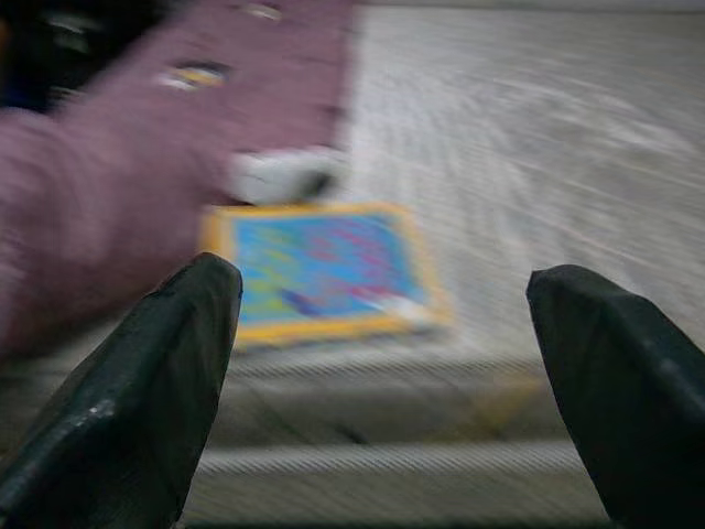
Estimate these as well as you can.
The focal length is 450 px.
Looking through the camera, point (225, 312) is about nine centimetres away.
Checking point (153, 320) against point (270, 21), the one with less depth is point (153, 320).
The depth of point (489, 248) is forty-four centimetres.
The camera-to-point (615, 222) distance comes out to forty-eight centimetres.
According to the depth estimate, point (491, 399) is thirty-two centimetres from the camera.
